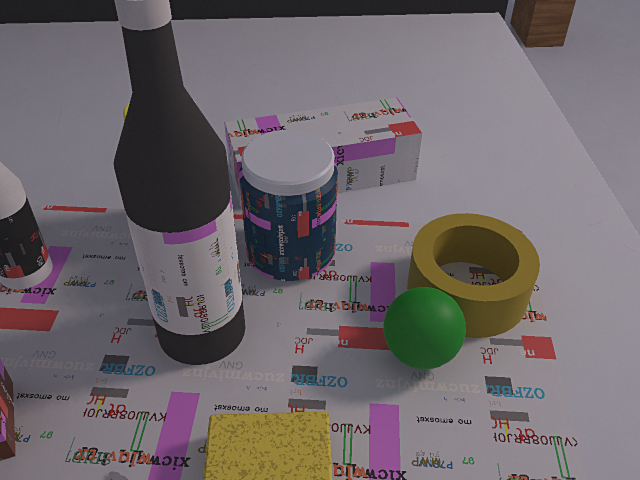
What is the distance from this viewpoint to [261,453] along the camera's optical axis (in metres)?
0.455

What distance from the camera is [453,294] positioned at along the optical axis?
540mm

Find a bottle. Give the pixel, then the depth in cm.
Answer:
(177, 197), 42.3 cm

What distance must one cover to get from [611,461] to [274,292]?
30.9 centimetres

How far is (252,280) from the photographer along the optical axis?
616 mm

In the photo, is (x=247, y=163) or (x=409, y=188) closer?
(x=247, y=163)

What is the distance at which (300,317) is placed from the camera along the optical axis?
0.583 metres

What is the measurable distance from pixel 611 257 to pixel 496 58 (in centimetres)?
41.1

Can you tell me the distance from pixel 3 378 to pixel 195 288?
170mm

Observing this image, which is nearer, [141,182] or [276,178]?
[141,182]

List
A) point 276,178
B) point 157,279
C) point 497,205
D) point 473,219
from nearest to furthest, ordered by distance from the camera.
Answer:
point 157,279, point 276,178, point 473,219, point 497,205

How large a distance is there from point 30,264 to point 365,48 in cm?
58.2

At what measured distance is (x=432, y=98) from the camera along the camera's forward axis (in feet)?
2.821

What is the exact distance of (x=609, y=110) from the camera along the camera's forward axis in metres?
2.060

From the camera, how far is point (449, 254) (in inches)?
24.64

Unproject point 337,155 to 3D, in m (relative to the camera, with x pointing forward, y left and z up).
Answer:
(0.677, -0.018, 0.088)

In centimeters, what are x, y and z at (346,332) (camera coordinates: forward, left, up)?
(57.1, -2.3, -8.1)

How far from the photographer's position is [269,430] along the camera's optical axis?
0.469 meters
